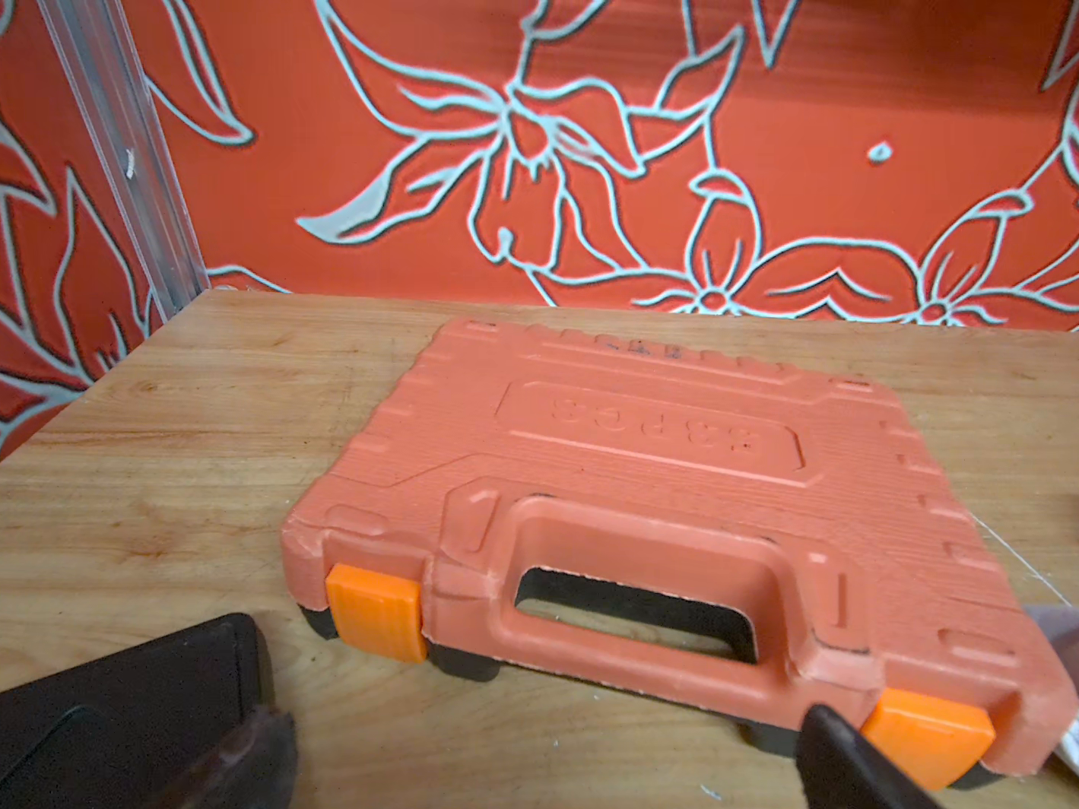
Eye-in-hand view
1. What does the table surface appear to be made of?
It appears to be made of wood or a wood-look laminate.
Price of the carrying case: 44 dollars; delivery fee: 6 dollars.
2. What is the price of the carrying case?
44 dollars
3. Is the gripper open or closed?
It is open.
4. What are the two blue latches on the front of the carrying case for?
The latches are bright orange, not blue, and they look like they hold the case shut.
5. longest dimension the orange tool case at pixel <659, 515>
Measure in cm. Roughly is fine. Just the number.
26
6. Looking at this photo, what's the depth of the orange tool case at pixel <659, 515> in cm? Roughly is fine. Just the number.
20
